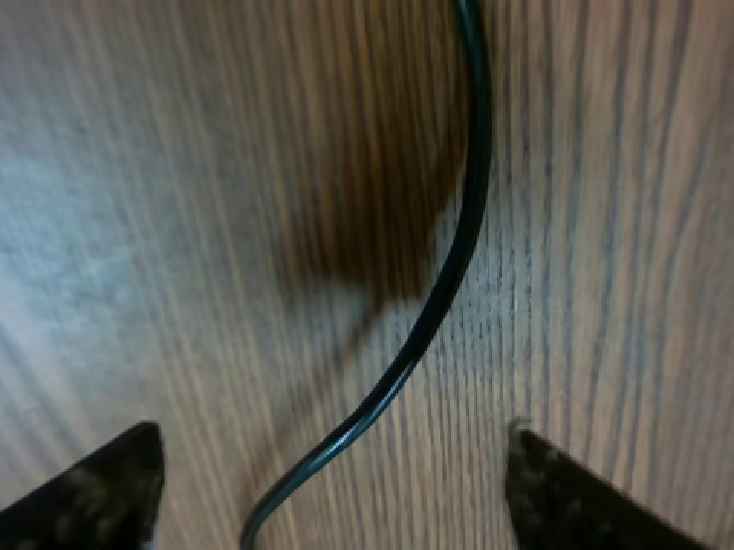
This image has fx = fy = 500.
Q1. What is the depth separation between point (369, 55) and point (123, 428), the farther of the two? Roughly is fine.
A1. 0.03 m.

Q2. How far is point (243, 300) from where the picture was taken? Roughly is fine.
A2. 0.12 m.

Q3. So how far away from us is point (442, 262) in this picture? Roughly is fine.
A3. 0.12 m.

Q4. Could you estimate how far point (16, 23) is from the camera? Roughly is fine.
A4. 0.10 m.

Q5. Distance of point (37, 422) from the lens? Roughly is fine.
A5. 0.13 m.

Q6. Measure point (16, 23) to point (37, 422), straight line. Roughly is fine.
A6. 0.10 m.

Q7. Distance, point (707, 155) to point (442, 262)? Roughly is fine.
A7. 0.07 m.

